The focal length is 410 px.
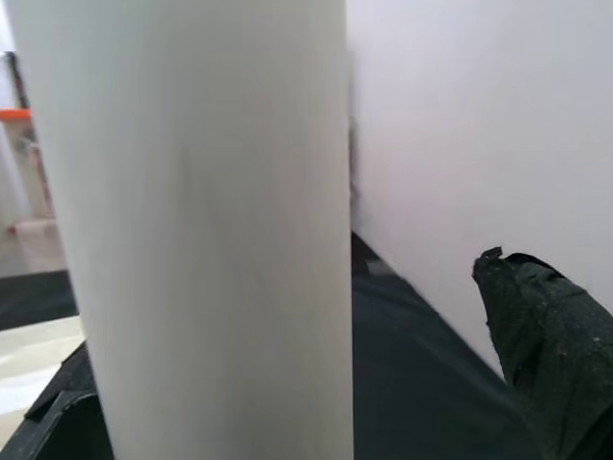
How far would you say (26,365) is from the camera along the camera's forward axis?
1.611 ft

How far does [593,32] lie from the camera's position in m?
0.314

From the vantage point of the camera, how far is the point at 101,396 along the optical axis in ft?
0.207

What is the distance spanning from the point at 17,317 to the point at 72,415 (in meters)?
0.777

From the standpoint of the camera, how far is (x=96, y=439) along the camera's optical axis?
0.065 m

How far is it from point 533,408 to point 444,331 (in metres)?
0.511

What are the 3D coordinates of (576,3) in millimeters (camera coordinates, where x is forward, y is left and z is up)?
(324, -215, 180)

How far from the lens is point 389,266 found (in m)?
0.696

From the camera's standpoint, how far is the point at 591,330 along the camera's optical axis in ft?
0.215

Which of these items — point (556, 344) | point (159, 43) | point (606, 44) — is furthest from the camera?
point (606, 44)

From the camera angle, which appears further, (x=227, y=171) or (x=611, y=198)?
(x=611, y=198)

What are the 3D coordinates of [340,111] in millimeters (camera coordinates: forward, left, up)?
(63, -5, 18)

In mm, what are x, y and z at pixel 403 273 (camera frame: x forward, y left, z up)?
(654, -154, -69)

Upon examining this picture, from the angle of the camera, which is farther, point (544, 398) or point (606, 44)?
point (606, 44)

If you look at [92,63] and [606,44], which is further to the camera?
[606,44]

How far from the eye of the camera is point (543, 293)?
76mm

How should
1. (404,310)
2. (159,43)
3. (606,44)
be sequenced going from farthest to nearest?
(404,310)
(606,44)
(159,43)

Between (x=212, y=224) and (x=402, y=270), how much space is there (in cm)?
62.8

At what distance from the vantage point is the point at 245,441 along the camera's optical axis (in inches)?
2.37

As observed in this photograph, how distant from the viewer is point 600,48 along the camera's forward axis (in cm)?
31.1

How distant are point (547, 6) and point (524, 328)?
0.381 meters
